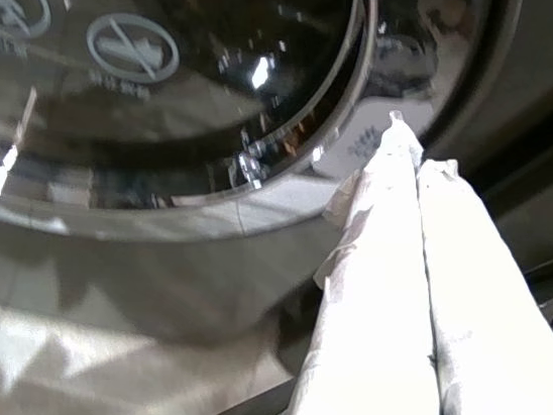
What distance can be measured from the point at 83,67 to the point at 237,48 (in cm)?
10.5

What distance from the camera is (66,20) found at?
0.40 m

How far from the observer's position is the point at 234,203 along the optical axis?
0.53m

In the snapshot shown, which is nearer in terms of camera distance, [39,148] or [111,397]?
[39,148]

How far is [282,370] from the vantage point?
95.5 centimetres

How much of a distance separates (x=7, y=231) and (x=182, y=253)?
6.31 inches

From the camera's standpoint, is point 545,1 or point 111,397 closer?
point 545,1

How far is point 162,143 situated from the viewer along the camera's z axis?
1.638 feet

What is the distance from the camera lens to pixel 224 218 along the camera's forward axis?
1.806ft

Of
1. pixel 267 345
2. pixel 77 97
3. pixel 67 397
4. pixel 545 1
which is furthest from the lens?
pixel 267 345

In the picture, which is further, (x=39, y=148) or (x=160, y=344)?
(x=160, y=344)

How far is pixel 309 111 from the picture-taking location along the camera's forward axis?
1.397 feet

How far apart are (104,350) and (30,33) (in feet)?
1.84

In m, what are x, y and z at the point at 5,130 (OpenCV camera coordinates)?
(-0.200, -0.057, 0.517)

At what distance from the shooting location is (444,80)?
386 mm

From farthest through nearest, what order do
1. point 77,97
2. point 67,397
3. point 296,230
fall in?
1. point 67,397
2. point 296,230
3. point 77,97

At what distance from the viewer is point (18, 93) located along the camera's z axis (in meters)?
0.47

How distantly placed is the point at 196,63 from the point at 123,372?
0.58 metres

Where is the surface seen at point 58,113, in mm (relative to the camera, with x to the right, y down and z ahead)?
(-154, -67, 491)

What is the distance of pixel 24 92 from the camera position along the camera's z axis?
470mm

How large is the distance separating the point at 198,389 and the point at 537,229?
54.5 centimetres

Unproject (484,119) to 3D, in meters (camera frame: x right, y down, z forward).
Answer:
(0.139, -0.059, 0.428)

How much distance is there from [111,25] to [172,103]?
75mm
